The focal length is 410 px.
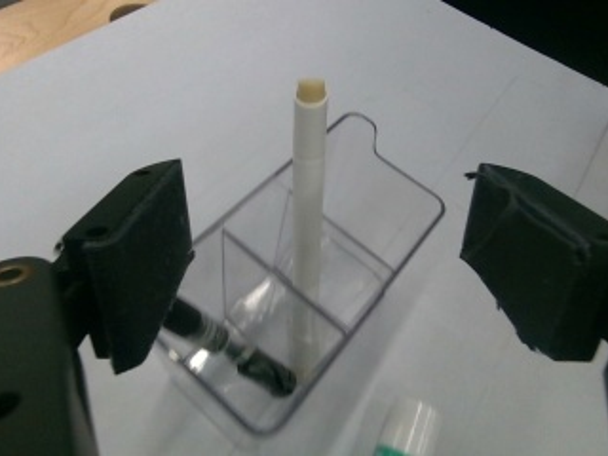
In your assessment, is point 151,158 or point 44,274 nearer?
point 44,274

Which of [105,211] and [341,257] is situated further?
[341,257]

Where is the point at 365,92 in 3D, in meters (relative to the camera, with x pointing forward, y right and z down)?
(0.356, 0.053, -0.117)

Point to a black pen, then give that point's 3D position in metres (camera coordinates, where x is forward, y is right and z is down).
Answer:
[230,346], at (0.162, -0.029, 0.047)

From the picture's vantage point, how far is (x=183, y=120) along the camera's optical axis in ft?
1.005

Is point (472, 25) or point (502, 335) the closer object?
point (502, 335)

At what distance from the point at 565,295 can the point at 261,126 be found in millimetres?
267

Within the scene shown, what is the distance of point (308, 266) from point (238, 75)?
217mm

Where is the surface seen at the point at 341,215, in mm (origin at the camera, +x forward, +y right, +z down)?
(283, 25, -8)

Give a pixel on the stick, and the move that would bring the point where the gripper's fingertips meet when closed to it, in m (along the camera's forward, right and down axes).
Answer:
(310, 217), offset (0.067, -0.001, 0.000)

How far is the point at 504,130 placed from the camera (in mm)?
357

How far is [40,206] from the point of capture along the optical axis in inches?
9.90

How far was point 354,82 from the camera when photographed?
0.360 m

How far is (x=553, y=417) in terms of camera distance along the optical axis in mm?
233

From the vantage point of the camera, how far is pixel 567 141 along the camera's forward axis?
0.362m

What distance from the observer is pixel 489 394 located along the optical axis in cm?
23.4

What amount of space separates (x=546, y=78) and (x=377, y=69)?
177 millimetres

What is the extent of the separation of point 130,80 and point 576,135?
38.4 cm

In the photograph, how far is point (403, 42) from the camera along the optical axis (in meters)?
0.404
